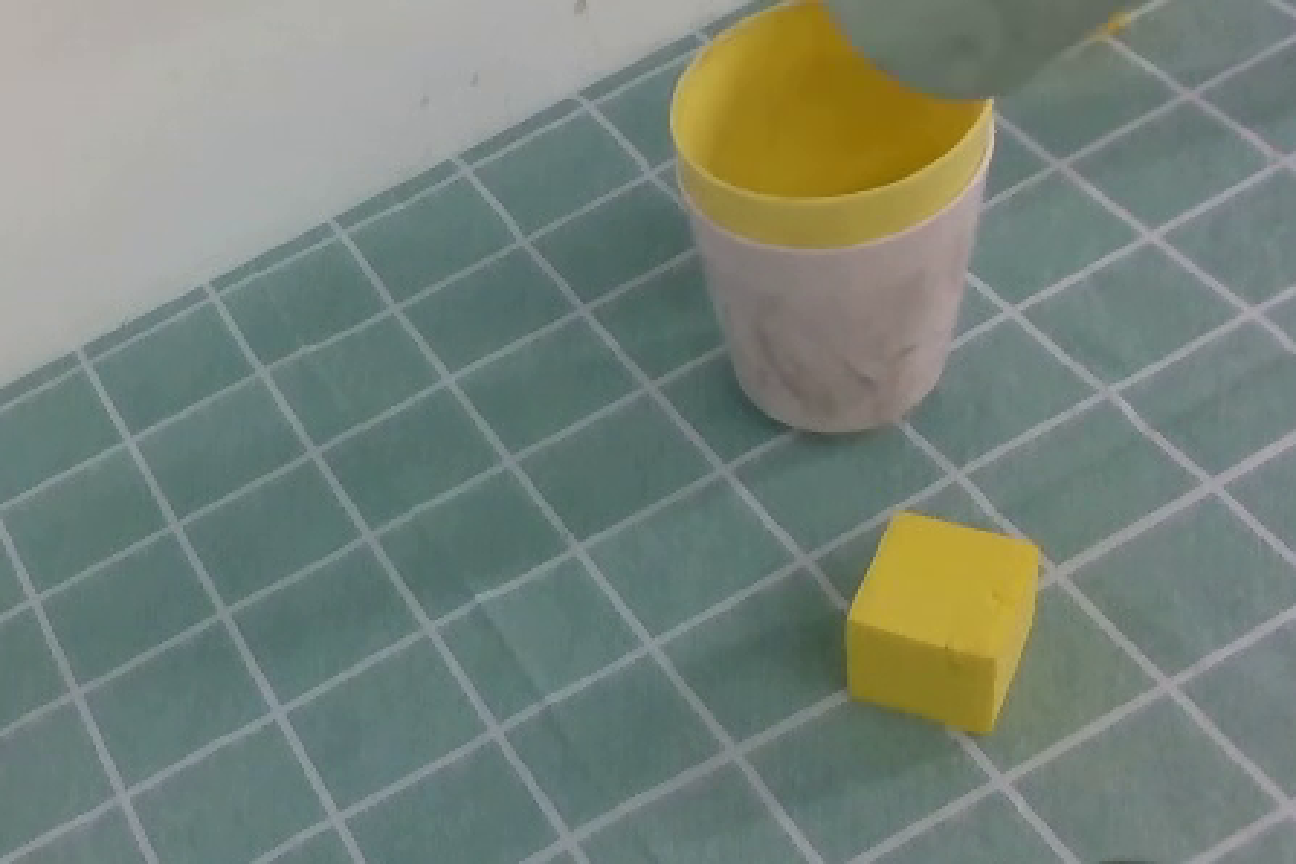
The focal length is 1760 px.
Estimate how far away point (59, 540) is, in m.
0.556
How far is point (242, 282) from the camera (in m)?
0.610
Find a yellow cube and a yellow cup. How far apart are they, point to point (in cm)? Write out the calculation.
Yellow cube: at (940, 621), depth ≈ 41.9 cm
Yellow cup: at (804, 143), depth ≈ 49.2 cm
Gap across the image ≈ 13.1 cm
Depth gap = 49.2 − 41.9 = 7.3 cm
Total distance = √(gap across the image² + depth gap²) = √(13.1² + 7.3²) = 15.0 cm
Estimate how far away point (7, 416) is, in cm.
59.6
